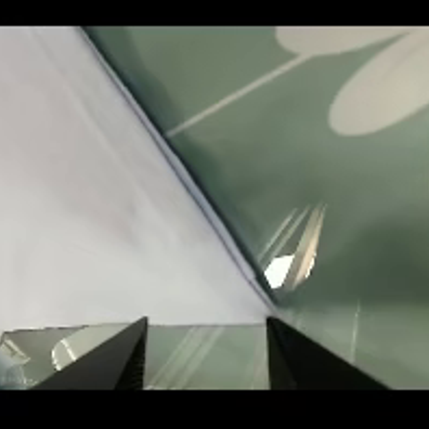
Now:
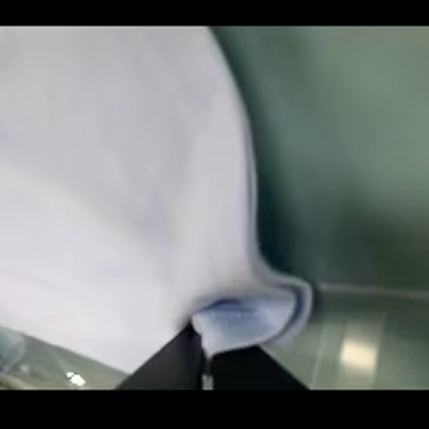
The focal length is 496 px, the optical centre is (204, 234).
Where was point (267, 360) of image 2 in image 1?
on the gripper
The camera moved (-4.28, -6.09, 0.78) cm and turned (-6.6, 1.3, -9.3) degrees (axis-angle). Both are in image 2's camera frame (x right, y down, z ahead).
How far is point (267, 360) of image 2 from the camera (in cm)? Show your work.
In image 1: it moves with the camera, so can't triangulate
Depth ~ 14.9 cm
